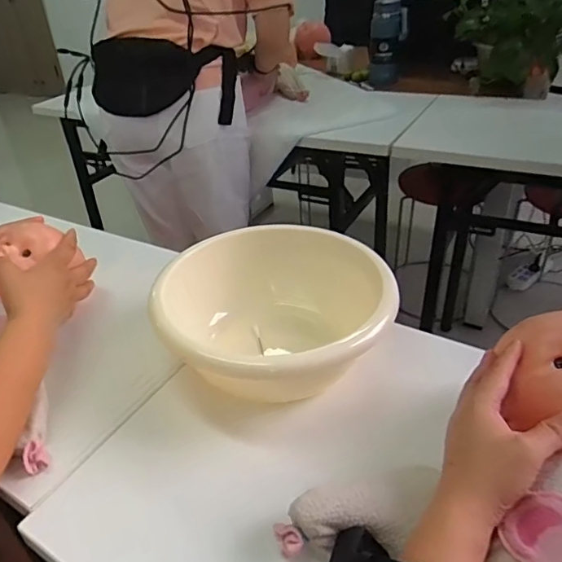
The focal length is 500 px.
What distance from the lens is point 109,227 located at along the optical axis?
1872mm

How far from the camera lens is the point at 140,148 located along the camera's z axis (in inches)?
43.22

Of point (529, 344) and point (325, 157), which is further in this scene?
point (325, 157)

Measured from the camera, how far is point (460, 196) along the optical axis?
4.330 ft

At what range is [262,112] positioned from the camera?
4.787 feet

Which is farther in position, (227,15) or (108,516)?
(227,15)

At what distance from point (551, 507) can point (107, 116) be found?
108.2 centimetres

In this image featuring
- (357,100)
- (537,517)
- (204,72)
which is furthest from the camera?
(357,100)

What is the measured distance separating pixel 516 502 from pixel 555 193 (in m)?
1.076

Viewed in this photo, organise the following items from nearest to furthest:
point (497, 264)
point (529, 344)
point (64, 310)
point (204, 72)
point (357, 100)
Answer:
point (529, 344) → point (64, 310) → point (204, 72) → point (357, 100) → point (497, 264)

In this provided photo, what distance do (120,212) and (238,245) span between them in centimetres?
138.7

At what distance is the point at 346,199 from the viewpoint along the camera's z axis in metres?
1.386

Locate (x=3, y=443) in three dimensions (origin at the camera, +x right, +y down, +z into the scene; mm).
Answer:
(-242, 141, 421)

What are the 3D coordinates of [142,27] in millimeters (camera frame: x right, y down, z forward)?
(-299, -547, 1065)

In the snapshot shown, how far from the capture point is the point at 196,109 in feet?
3.445

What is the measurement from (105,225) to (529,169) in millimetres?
1423

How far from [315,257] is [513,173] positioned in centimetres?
76.4

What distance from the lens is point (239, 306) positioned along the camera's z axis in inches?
23.50

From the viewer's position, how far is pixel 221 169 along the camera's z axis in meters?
1.150

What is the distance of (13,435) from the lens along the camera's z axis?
0.433 metres

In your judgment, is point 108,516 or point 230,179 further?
point 230,179

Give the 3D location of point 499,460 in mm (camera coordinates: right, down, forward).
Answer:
(141, 117, 339)

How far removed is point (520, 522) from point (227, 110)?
0.957 meters
